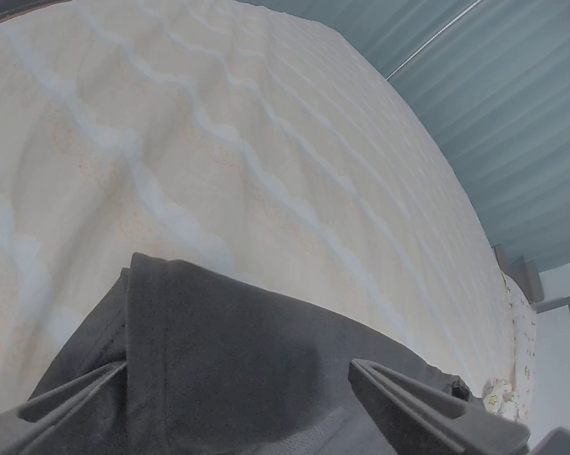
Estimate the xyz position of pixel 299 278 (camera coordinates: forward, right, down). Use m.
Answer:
(0.144, 0.009, 0.032)

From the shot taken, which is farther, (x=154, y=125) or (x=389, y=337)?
(x=389, y=337)

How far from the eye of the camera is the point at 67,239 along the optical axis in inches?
2.93

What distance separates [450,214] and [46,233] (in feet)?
2.23

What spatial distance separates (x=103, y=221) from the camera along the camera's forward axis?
88mm

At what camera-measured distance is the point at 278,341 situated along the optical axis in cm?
9.7

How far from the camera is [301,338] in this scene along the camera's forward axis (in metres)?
0.11

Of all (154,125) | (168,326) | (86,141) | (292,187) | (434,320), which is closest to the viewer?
(168,326)

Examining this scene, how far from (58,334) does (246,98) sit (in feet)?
0.73

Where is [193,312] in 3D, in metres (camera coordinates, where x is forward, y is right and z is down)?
(0.078, -0.034, 0.032)

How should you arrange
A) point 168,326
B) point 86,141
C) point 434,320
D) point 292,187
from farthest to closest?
point 434,320 → point 292,187 → point 86,141 → point 168,326

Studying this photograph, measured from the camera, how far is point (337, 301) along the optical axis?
0.514ft

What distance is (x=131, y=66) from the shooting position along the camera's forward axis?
5.39 inches

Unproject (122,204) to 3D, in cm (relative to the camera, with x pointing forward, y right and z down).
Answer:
(9.6, -7.9, -1.3)

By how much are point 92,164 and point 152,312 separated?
9.0cm

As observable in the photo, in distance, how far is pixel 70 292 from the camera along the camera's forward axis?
6.7cm

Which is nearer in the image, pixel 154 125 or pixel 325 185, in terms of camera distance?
pixel 154 125

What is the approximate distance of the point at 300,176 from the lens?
18.9 cm

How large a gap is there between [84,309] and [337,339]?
13.0 cm

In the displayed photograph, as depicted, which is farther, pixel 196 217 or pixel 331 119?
pixel 331 119

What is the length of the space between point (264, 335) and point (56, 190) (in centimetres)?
12.5

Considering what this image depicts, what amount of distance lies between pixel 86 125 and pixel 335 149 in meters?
0.23

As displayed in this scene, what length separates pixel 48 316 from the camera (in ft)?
0.19
